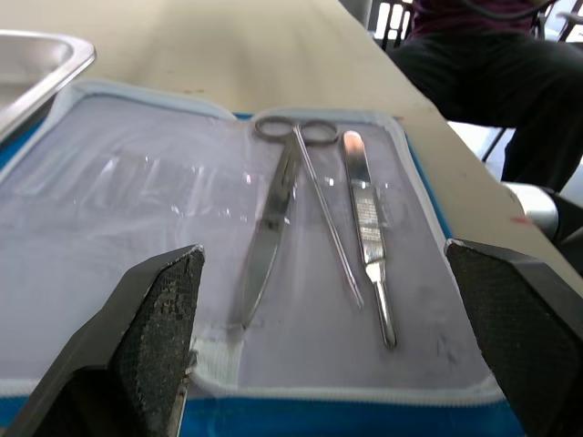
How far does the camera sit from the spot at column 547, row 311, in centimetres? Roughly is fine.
6 cm

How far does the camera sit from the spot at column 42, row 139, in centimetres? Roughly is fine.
17 cm

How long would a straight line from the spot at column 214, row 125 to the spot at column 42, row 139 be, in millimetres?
84 mm

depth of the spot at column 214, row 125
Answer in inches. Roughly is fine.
8 in

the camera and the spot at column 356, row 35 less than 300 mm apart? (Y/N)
N

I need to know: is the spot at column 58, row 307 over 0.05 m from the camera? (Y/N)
Y

